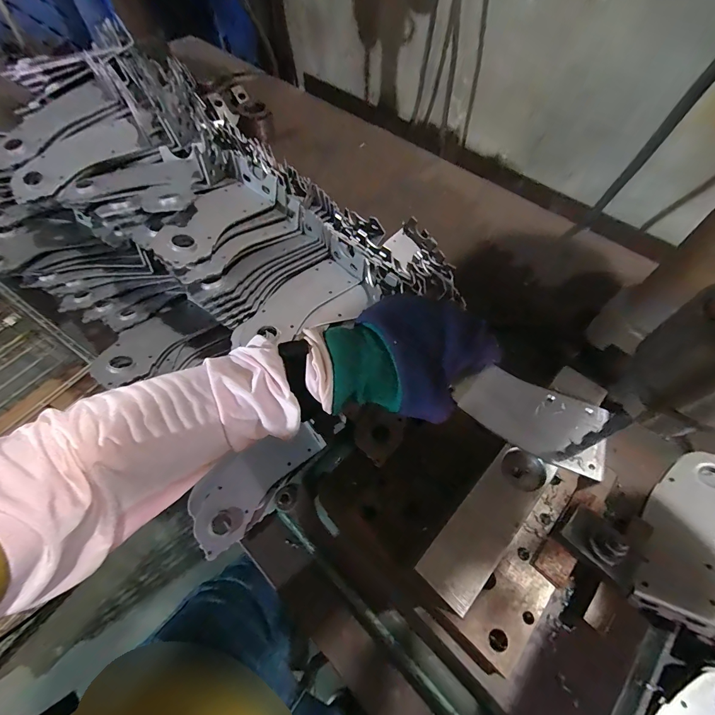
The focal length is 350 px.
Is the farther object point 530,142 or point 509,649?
point 530,142

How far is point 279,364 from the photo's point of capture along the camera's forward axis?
0.258m

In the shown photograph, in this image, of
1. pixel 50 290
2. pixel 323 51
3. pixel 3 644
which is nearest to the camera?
pixel 50 290

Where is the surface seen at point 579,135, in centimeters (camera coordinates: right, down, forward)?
(58.2, -58.2, 92.8)

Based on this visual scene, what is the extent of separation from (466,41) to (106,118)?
0.949 metres

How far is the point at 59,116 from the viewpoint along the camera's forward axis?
0.478 m

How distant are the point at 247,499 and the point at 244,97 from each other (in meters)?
0.922

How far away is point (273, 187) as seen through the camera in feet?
1.448

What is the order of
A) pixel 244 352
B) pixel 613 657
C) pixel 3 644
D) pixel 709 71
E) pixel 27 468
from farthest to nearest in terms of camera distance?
1. pixel 3 644
2. pixel 709 71
3. pixel 613 657
4. pixel 244 352
5. pixel 27 468

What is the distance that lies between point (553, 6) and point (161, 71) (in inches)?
33.98

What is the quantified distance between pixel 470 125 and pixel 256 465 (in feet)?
4.002

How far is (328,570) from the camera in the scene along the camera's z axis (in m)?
0.369

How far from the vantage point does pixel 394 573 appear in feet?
1.189

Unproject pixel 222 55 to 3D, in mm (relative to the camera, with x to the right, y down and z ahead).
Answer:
(-453, -1016, 1193)

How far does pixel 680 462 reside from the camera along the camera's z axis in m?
0.383

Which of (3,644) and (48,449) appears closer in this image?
(48,449)

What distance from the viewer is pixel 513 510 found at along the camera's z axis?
256mm

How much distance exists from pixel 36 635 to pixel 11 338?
2.637 ft

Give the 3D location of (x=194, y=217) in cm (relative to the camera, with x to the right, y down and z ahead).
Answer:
(-17.9, -15.4, 38.9)

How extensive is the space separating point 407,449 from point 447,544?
15.4 centimetres

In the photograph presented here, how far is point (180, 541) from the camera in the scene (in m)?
1.056

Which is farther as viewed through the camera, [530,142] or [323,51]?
[323,51]

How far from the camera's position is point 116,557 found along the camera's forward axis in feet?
3.318
